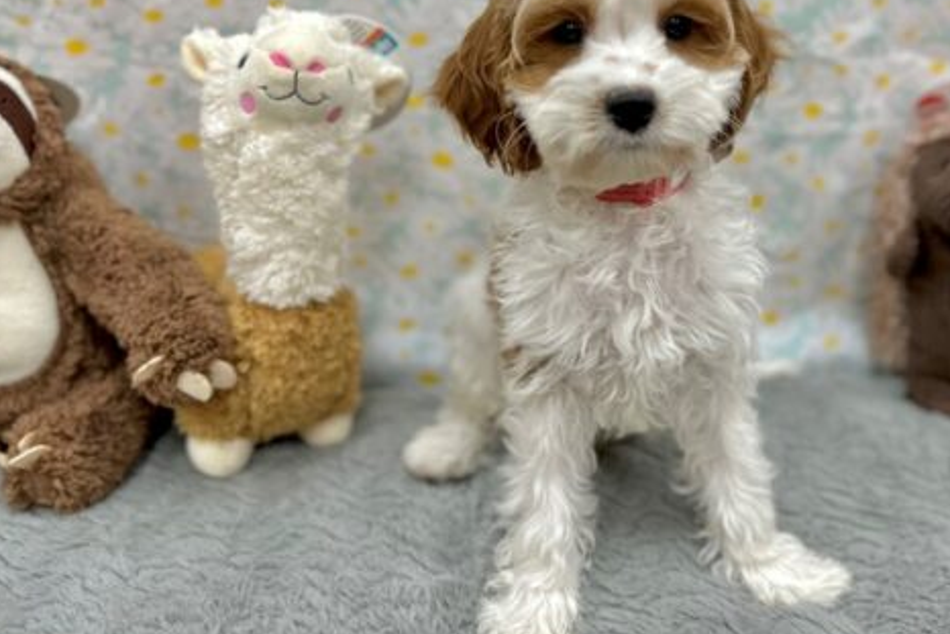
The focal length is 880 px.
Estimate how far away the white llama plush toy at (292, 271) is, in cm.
44.6
